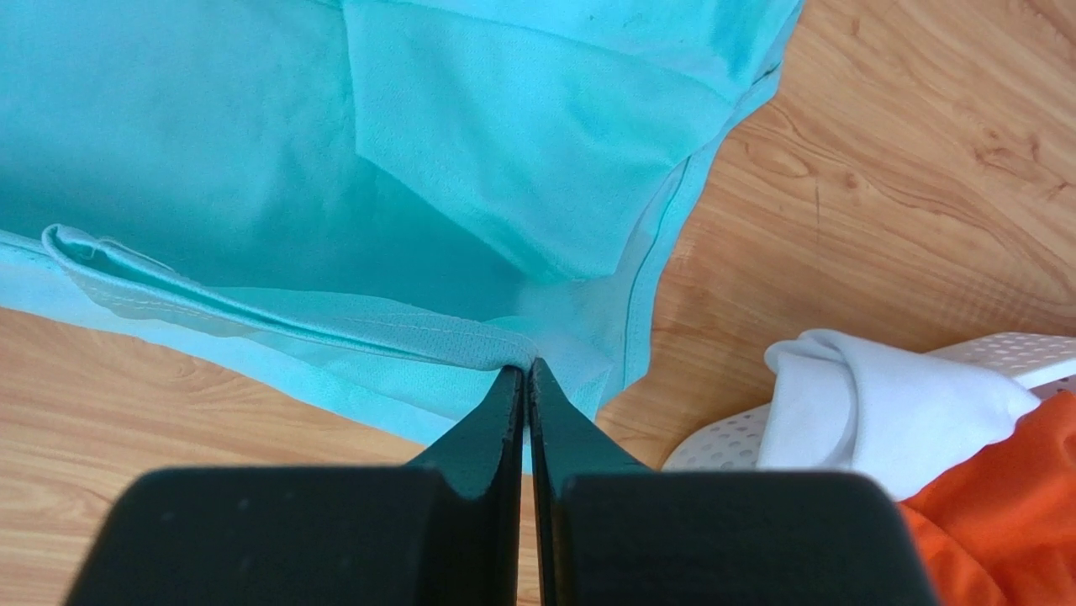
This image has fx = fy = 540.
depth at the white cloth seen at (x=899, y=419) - 9 inches
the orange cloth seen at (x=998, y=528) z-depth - 11 inches
